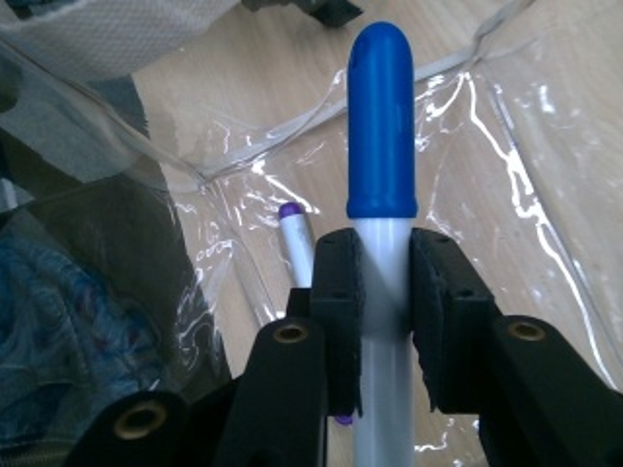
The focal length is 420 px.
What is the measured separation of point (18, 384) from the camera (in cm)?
27.8

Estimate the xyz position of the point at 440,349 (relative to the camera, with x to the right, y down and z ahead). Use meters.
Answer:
(0.024, 0.021, 0.077)

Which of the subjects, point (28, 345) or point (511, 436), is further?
point (28, 345)

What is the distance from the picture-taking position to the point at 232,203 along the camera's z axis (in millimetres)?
279

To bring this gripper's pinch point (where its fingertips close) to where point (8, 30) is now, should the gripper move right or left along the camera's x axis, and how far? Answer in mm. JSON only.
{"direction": "left", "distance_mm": 90}

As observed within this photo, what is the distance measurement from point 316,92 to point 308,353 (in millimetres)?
241

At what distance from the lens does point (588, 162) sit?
0.828 ft

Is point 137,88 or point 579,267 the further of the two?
point 137,88

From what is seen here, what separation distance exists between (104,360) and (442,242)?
11.17 inches

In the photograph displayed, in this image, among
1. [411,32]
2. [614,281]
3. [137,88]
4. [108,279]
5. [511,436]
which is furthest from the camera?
[108,279]

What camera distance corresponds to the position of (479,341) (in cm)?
7.5

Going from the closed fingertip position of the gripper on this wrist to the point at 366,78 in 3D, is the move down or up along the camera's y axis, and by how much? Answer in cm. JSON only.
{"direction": "up", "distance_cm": 4.9}

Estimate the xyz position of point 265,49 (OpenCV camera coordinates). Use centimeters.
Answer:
(-3.0, -12.5, 29.0)

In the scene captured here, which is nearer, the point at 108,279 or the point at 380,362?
the point at 380,362

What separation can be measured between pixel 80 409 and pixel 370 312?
0.861ft

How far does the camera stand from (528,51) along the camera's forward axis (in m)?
0.265

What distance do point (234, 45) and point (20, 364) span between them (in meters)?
0.251

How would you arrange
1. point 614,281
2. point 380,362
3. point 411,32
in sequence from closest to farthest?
point 380,362 < point 614,281 < point 411,32

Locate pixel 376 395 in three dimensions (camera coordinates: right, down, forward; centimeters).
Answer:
(1.6, 3.9, 10.0)

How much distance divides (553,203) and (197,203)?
227 millimetres

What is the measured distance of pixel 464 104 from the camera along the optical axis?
266mm

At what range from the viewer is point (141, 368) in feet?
1.012

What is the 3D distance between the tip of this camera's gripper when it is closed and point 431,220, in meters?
0.162

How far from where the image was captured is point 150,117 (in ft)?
0.968

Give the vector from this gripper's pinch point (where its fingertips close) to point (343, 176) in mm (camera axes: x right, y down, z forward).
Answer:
(3, -43, 160)

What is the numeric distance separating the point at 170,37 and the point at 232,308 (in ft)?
0.584

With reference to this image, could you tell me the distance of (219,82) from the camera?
29.1 centimetres
